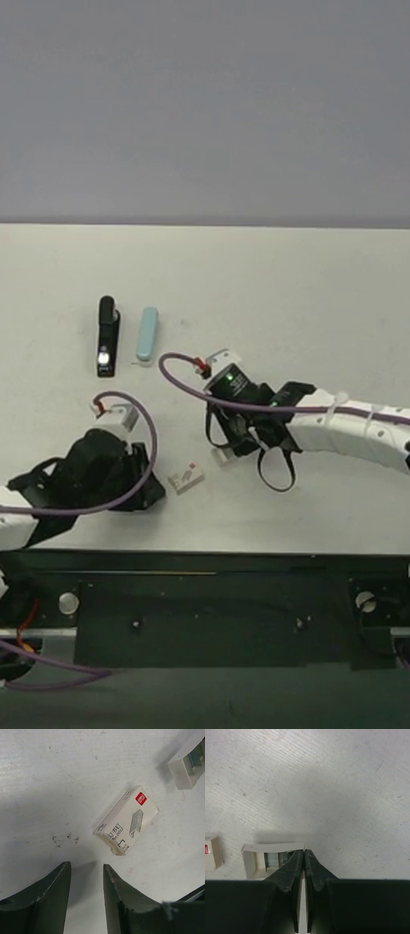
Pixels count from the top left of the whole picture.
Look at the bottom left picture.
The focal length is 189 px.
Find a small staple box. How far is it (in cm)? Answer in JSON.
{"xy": [127, 821], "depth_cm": 15.0}
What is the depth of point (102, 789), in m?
0.15
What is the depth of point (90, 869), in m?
0.16
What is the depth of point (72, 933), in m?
0.17
